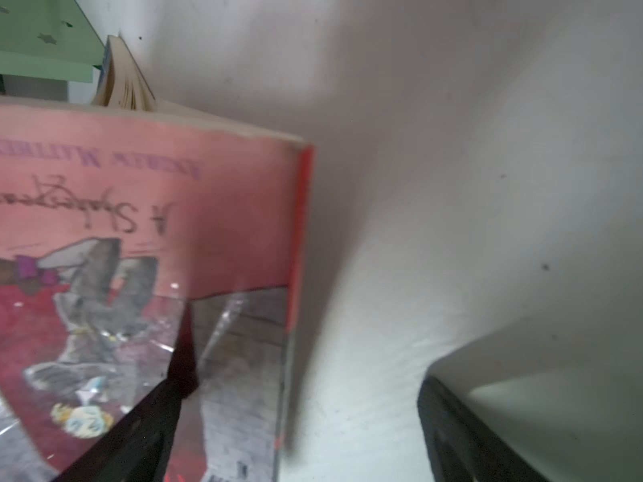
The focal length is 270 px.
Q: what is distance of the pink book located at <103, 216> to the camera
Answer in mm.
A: It's 73 mm away.
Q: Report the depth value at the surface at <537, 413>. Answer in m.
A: 0.084 m from the camera.
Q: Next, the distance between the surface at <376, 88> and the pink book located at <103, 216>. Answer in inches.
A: 3.5 in or so.
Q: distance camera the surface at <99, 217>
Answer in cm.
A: I'd say 7.3 cm.
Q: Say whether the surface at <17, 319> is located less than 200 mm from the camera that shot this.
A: yep
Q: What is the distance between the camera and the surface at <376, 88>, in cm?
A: 8.3 cm, roughly.
